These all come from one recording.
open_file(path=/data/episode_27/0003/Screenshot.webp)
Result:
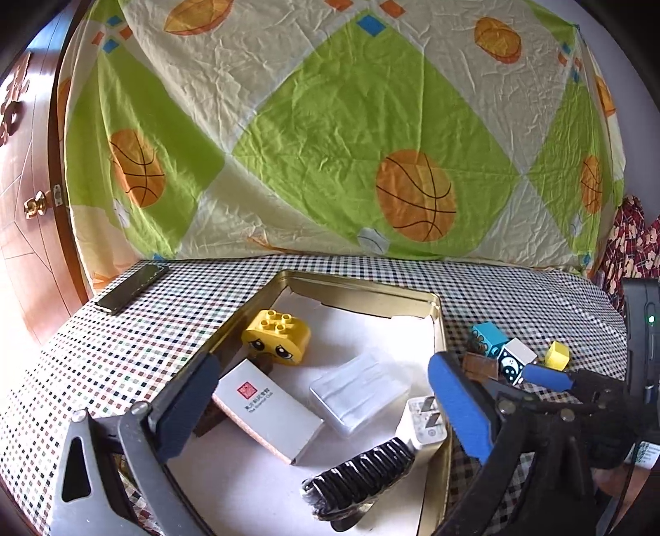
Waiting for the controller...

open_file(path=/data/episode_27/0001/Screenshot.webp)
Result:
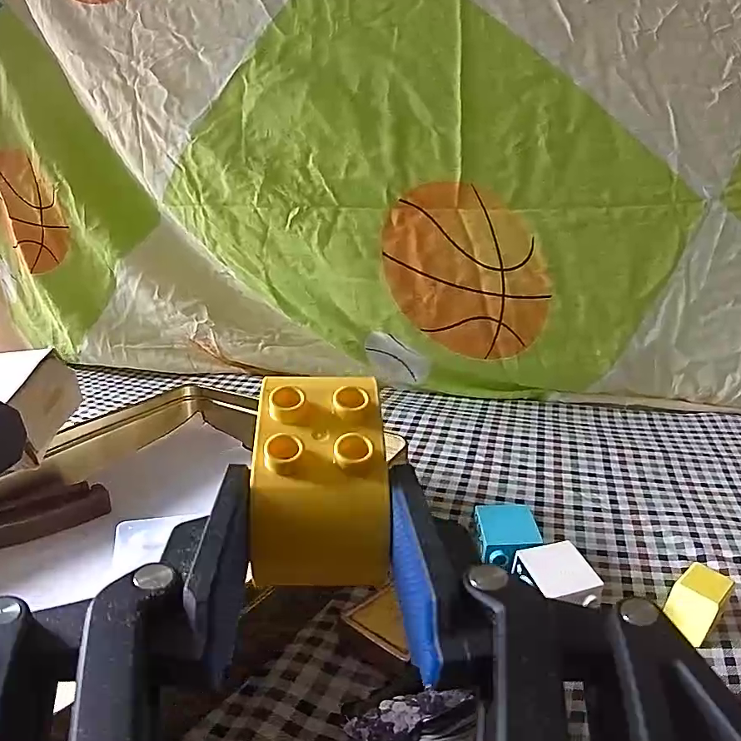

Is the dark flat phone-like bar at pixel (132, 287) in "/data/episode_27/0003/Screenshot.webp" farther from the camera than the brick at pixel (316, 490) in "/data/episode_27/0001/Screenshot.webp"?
yep
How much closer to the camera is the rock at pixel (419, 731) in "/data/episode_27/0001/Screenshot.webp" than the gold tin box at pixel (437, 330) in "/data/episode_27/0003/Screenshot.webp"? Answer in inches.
3.9
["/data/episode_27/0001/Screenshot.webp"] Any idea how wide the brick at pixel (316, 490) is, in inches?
1.2
